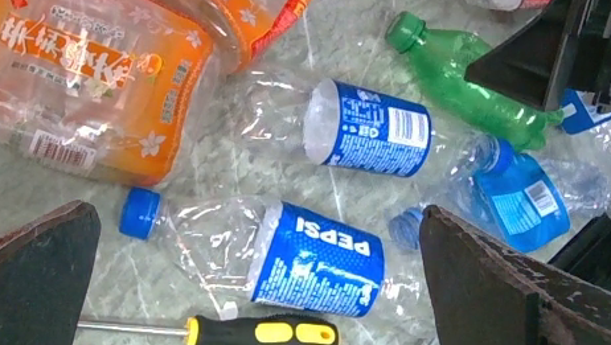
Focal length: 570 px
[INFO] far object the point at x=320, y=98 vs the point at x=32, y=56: The point at x=320, y=98
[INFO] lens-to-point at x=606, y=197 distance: 0.567 m
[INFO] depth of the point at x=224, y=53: 0.344 m
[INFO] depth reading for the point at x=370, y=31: 0.479 m
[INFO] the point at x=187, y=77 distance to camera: 0.315 m
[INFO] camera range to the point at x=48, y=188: 0.340 m
